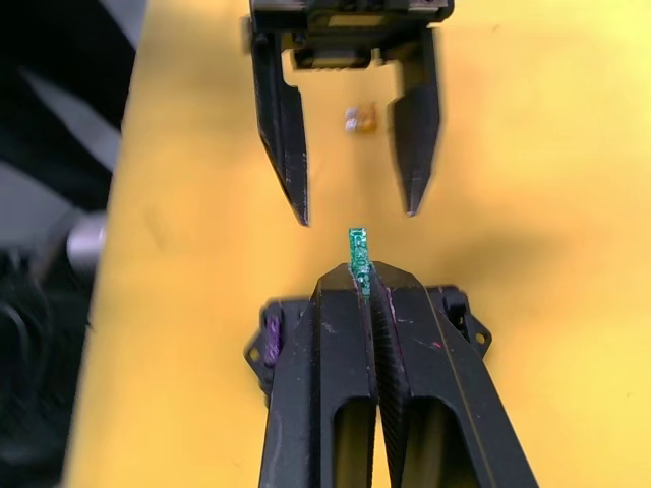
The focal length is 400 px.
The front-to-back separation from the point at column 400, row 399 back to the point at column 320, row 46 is 105 millimeters.
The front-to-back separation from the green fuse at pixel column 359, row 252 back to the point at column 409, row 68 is 63 millimeters.
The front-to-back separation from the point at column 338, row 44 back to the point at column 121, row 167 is 88 millimeters.
